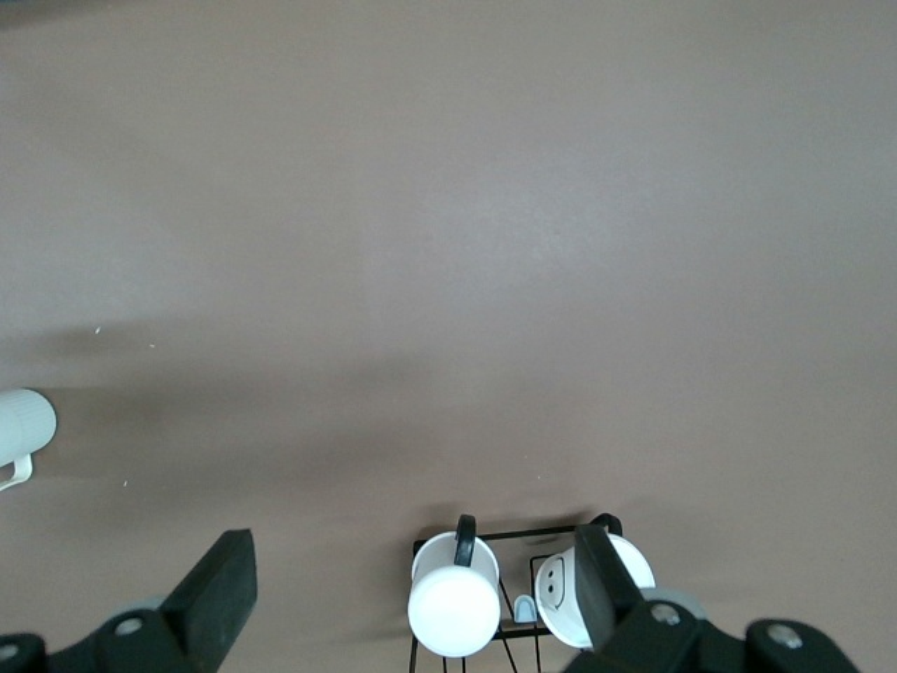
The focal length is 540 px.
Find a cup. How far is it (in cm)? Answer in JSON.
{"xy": [453, 602], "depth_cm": 50.2}
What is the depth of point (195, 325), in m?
0.620
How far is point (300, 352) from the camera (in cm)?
62.3
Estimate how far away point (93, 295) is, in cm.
61.5
